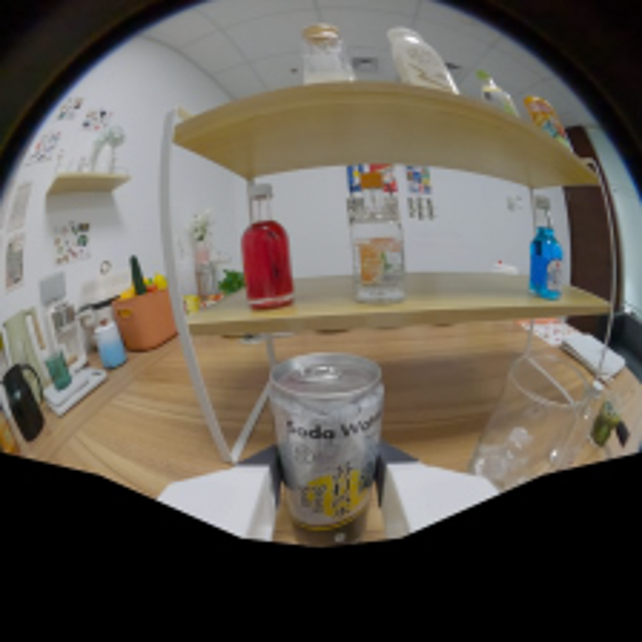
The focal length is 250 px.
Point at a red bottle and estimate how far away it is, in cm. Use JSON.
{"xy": [267, 262], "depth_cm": 17.7}
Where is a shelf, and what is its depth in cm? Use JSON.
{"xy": [402, 299], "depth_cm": 17.9}
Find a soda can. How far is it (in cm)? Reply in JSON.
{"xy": [328, 442], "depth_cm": 9.2}
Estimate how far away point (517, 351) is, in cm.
38.6
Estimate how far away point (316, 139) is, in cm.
20.1
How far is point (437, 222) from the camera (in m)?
1.751
